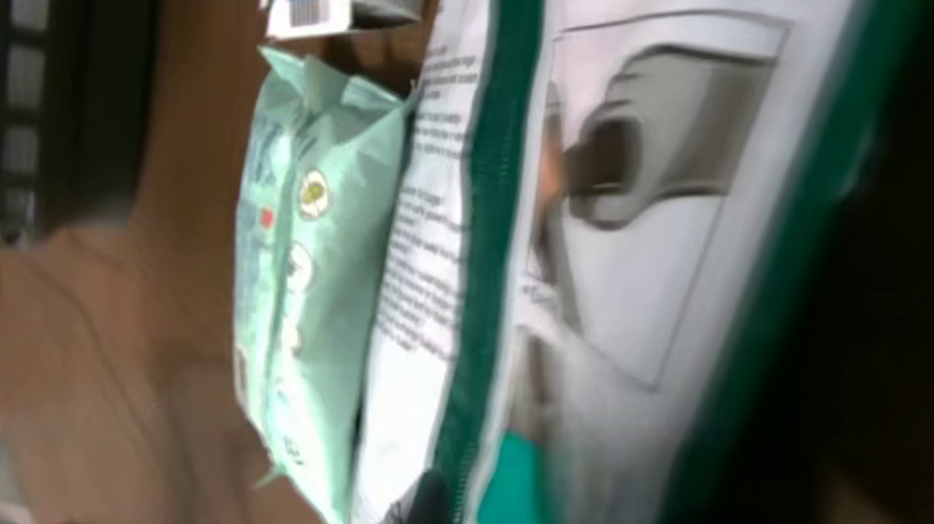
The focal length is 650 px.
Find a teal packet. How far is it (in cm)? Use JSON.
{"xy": [328, 128], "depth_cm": 17.1}
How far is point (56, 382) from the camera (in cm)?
48.8
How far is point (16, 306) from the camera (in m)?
0.601
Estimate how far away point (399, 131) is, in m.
0.162
